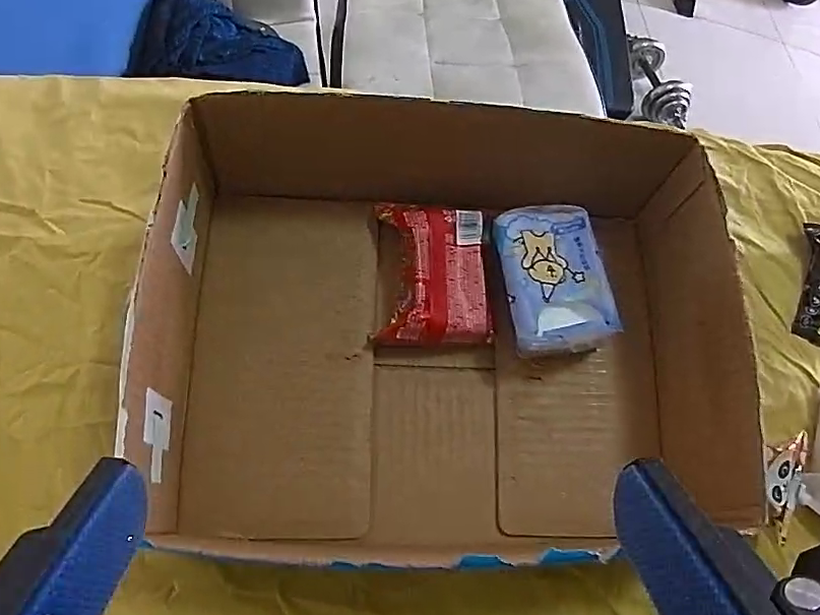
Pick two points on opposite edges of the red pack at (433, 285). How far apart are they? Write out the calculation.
Physical size ≈ 9.0 cm
Opposite edges: (433, 207), (433, 344)
Size in the image = 344 − 207 = 137 px
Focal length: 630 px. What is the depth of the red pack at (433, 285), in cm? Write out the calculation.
Depth = focal length × physical size / size in the image = 630 × 9.0 / 137 = 41.4 cm
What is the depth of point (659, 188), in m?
0.41
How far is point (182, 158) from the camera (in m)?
0.35
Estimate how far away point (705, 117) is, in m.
1.50
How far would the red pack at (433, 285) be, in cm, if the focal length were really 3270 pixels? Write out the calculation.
Depth = focal length × physical size / size in the image = 3270 × 9.0 / 137 = 214.8 cm
